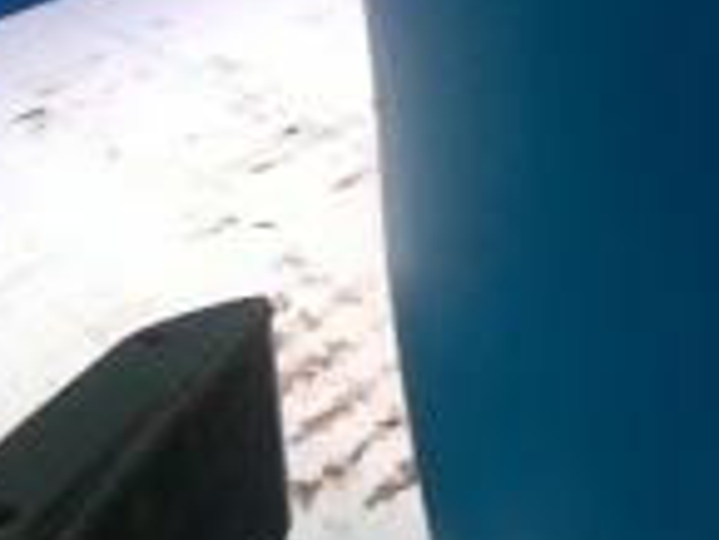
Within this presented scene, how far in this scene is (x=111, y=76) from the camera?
1.043 ft

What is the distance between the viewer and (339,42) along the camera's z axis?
0.315m

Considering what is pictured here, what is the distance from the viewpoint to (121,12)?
35.3 cm

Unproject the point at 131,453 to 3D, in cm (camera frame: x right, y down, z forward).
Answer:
(-1.4, 1.2, 7.5)

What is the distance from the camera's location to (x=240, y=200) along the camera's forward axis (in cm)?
25.6

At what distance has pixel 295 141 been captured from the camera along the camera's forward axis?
0.898ft

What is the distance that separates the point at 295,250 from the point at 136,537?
16.5 centimetres

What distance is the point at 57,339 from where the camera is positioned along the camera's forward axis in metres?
0.228

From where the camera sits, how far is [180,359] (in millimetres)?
88

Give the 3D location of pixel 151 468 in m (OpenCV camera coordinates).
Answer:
(-0.013, 0.013, 0.076)

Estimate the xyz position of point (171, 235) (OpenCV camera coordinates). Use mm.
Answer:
(-39, -7, 249)

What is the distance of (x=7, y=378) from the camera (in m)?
0.221

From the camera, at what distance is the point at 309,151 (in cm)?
27.0
